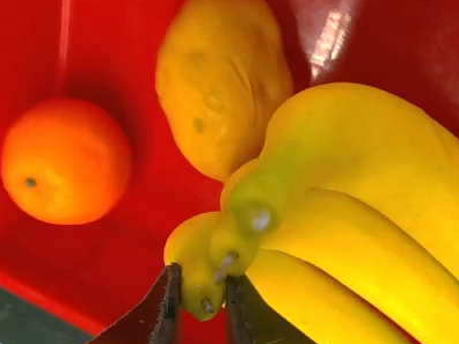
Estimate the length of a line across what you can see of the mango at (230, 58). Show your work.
Physical size ≈ 8.0 cm
Edge pixels: (179, 148), (263, 1)
Size in the image = √((263 - 179)² + (148 - 1)²) = 169 px
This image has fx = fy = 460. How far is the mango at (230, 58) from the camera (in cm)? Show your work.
Distance = focal length · physical size / size in the image = 460 · 8.0 / 169 = 21.8 cm
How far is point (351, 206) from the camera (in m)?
0.199
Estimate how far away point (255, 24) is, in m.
0.211
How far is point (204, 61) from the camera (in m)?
0.208
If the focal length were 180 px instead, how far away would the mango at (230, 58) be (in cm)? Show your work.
Distance = focal length · physical size / size in the image = 180 · 8.0 / 169 = 8.5 cm
